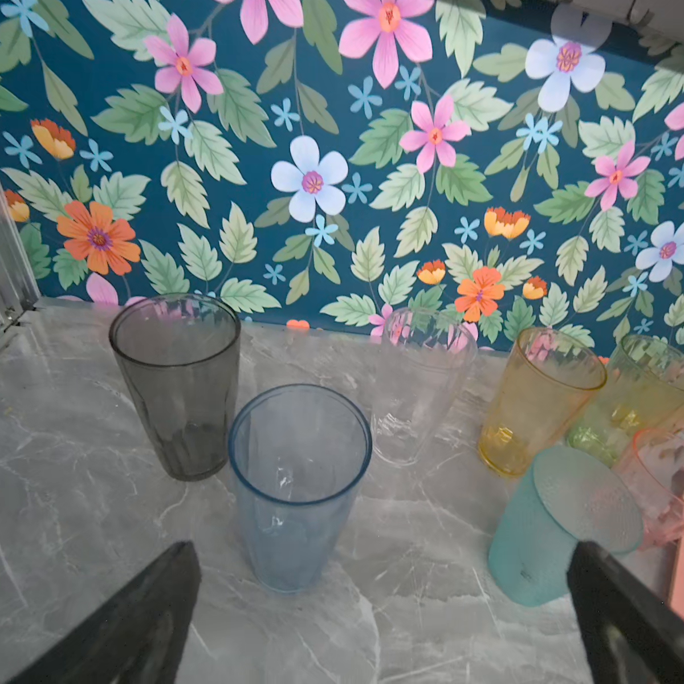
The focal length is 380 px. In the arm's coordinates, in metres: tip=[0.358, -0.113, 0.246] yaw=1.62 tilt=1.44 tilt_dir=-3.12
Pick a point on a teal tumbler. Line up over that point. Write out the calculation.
Teal tumbler: pixel (570, 504)
Spot straight below the gripper: below the picture
Offset right in the picture: about 0.156 m
Offset up in the picture: about 0.109 m
Picture right, in the arm's axes = (cos(yaw), sin(yaw)) = (cos(1.62), sin(1.62)) = (-0.049, 0.999)
Picture up, in the arm's axes = (-sin(yaw), cos(yaw)) = (-0.999, -0.049)
Move = offset right * picture right + offset up * picture up = 0.156 * (-0.049, 0.999) + 0.109 * (-0.999, -0.049) = (-0.117, 0.151) m
Goal = tip + move = (0.358, -0.113) + (-0.117, 0.151) = (0.241, 0.038) m
Length of the move = sqrt((-0.117)^2 + 0.151^2) = 0.191 m
Lined up before the move (within 0.02 m)? 0.191 >= 0.02, so no
